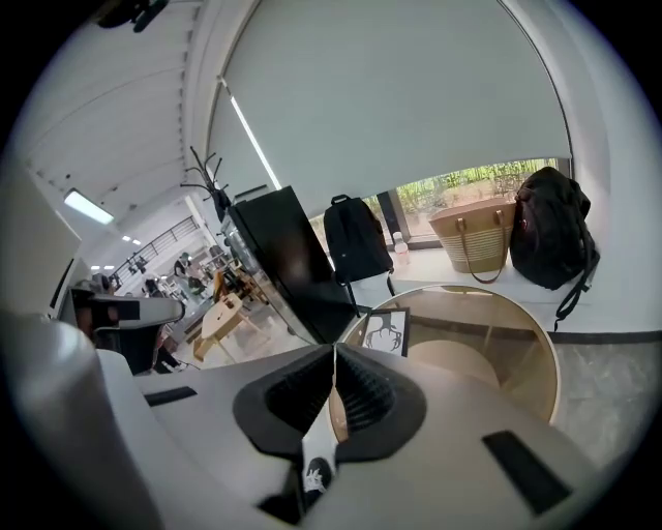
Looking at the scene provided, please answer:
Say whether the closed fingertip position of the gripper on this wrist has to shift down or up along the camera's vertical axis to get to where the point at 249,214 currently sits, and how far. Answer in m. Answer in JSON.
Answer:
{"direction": "up", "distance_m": 0.306}

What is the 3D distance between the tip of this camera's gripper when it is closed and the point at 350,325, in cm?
117.1

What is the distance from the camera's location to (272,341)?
1420 mm

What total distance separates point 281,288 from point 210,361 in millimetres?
1796

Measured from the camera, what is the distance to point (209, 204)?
97.56 inches

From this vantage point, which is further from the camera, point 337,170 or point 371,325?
point 337,170

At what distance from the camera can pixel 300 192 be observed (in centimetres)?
115.9

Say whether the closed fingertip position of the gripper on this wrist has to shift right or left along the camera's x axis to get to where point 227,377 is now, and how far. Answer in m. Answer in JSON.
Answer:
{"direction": "left", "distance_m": 0.040}

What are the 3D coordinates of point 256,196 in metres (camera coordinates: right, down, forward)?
(-0.440, -0.389, 0.782)

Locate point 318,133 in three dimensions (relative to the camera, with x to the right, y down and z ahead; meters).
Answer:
(-0.101, -0.793, 0.773)

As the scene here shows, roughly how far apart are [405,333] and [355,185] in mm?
804

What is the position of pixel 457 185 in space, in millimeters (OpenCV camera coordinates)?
(632, -414, 639)

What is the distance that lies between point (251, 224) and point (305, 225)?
0.333 metres

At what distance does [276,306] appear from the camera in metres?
1.088

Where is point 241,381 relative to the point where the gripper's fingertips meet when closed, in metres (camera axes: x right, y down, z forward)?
(-0.033, -0.004, -0.054)

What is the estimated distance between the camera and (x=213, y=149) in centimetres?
160.2

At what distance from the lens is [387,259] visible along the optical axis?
2.692 ft

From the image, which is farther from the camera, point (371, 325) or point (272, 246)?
point (272, 246)

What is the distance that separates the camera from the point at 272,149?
1.053 meters

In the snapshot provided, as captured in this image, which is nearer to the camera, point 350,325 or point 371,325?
point 371,325

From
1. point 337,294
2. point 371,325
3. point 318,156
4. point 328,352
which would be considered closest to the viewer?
point 328,352

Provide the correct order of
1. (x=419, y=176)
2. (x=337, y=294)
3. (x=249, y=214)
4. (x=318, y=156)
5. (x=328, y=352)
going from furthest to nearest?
(x=337, y=294), (x=318, y=156), (x=249, y=214), (x=419, y=176), (x=328, y=352)

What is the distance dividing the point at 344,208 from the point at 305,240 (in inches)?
11.93

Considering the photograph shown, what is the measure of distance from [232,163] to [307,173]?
4.260 feet

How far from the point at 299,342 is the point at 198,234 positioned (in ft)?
15.096

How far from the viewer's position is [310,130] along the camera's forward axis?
0.789 m

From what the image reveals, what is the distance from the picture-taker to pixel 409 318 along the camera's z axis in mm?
475
